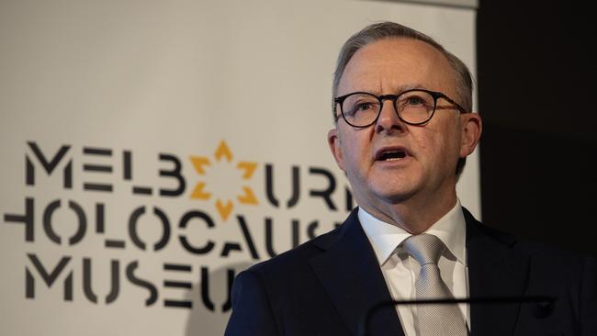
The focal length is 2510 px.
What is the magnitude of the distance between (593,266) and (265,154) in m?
1.86

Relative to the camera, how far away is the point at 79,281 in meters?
6.79

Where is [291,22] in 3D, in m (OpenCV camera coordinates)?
(-0.02, -0.44, 7.65)

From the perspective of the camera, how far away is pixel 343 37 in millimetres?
7770

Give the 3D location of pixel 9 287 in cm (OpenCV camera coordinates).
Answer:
(-76, 32, 662)

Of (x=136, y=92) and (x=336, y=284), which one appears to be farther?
(x=136, y=92)

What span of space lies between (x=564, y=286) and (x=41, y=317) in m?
1.67

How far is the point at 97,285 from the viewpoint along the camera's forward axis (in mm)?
6824

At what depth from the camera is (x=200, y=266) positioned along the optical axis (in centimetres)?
710

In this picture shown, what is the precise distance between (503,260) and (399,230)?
0.82ft

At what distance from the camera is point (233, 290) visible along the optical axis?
566cm

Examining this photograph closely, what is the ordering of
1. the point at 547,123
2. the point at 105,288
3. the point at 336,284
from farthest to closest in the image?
the point at 547,123 → the point at 105,288 → the point at 336,284

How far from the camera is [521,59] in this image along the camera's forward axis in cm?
975

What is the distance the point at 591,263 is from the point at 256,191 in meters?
1.78

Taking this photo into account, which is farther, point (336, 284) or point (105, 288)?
point (105, 288)

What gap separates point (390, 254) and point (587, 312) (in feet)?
1.72

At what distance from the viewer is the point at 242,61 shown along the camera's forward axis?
24.4ft

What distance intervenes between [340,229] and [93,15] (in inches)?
58.0

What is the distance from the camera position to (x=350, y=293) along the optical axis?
552cm

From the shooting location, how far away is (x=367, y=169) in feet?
18.9

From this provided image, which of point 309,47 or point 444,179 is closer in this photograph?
point 444,179

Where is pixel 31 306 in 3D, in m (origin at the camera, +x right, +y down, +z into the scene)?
(-0.71, 0.37, 6.66)

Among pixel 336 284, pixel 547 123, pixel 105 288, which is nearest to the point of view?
pixel 336 284
